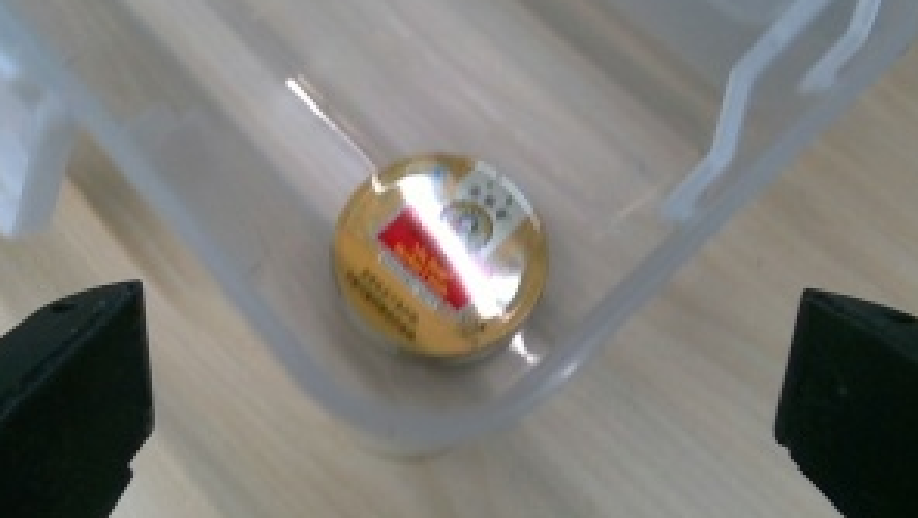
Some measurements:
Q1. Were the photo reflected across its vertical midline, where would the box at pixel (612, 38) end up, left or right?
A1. left

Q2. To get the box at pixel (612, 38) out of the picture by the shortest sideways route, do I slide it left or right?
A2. right

